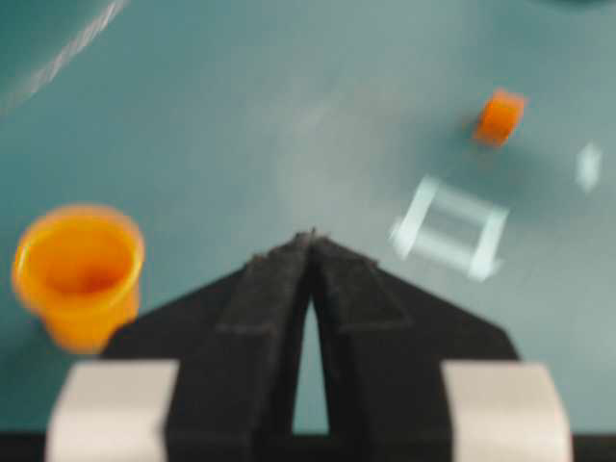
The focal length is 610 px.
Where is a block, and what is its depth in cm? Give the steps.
Position in the image: (500, 116)
Endpoints: (482, 110), (515, 126)
Span in the image = sqrt((515 - 482)^2 + (126 - 110)^2) = 37 px
Actual span: about 2.9 cm
Distance = focal length * actual span / span in the image = 610 * 2.9 / 37 = 47.8 cm
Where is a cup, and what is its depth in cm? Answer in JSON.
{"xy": [80, 274], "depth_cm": 36.2}
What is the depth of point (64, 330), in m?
0.32
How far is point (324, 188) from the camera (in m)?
0.44
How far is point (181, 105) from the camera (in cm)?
46.5
